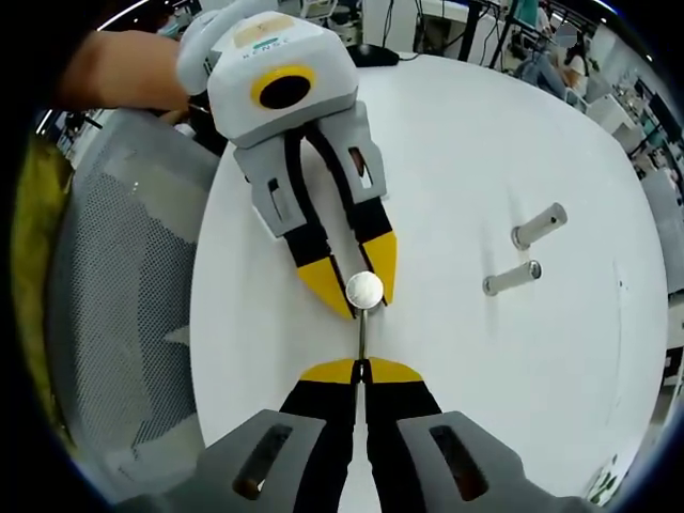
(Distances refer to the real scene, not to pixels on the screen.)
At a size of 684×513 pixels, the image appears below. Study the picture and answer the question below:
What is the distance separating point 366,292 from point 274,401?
0.13 m

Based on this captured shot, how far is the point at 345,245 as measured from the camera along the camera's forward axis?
0.19 m

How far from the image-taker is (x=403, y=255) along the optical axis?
0.610 feet

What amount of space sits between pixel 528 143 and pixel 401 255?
0.915ft

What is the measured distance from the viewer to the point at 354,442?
142mm

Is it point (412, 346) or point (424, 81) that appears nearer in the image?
point (412, 346)

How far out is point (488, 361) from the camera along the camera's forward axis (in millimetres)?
157

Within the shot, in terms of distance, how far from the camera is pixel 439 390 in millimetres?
153

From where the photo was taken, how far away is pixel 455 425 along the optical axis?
0.172 feet

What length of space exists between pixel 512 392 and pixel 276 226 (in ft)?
0.80

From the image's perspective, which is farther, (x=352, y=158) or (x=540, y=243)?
(x=540, y=243)

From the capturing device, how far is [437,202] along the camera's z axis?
0.654 feet

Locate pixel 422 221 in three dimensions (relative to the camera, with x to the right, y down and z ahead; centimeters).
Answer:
(6.1, -3.4, 19.4)

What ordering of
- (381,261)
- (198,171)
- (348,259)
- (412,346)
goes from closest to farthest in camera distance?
(381,261) < (412,346) < (348,259) < (198,171)

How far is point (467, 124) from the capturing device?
0.763ft

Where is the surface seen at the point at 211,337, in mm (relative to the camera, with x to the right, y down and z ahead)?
(-132, 72, 170)

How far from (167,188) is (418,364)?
0.31 metres
